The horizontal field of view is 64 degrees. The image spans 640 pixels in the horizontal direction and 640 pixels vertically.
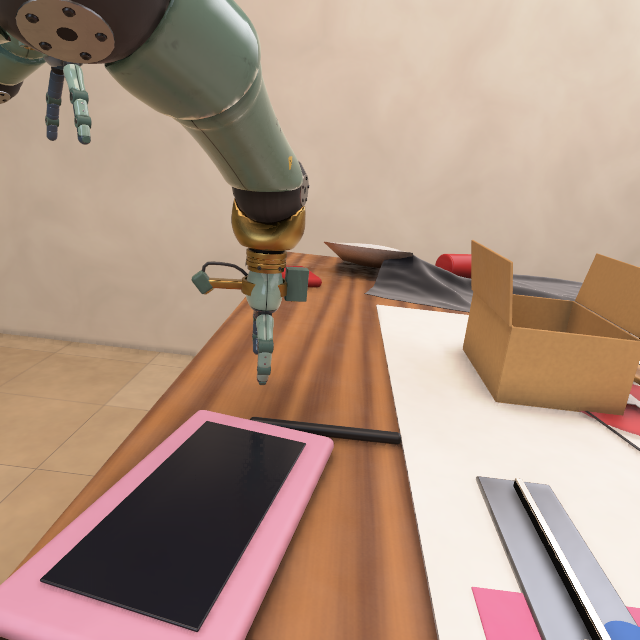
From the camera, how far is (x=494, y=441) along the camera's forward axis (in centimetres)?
48.3

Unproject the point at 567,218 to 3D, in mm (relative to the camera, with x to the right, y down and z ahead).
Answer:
(1115, -457, 2317)

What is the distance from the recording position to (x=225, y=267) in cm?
247.1

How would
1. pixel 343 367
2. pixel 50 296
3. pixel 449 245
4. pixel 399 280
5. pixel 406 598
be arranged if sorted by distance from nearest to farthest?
pixel 406 598 < pixel 343 367 < pixel 399 280 < pixel 449 245 < pixel 50 296

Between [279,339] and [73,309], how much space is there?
7.232 feet

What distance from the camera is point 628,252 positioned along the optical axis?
234.2 centimetres

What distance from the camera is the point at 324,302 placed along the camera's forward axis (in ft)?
3.081

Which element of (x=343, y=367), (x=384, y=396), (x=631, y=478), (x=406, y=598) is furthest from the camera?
(x=343, y=367)

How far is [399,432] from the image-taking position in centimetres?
49.1

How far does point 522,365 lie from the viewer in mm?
557

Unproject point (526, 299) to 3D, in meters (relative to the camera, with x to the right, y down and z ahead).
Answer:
(0.287, -0.029, 0.715)

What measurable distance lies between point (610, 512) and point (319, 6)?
7.491ft

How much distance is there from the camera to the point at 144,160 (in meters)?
2.355

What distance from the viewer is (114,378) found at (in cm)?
226.0

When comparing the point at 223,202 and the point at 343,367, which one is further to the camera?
the point at 223,202

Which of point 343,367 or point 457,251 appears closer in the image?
point 343,367

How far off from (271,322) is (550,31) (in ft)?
7.426

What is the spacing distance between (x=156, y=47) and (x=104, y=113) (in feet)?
7.855

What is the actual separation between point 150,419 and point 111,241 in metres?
2.224

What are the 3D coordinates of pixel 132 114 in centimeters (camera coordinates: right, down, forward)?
(-83.9, -92.0, 230.2)

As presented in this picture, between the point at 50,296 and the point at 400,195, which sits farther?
the point at 50,296

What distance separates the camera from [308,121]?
226.7 centimetres

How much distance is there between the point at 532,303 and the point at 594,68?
6.405ft
